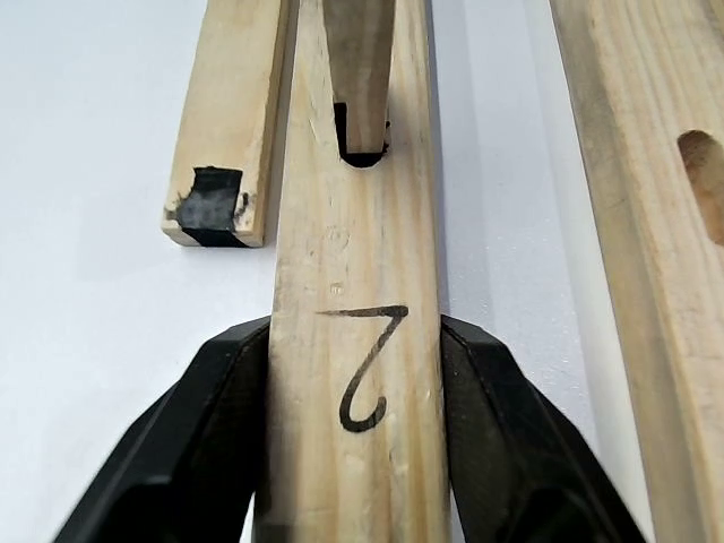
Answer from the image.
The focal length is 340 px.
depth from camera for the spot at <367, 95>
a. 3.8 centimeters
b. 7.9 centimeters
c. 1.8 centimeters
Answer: b. 7.9 centimeters
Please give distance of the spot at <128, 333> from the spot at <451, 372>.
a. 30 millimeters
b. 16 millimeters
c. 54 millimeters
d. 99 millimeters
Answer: d. 99 millimeters
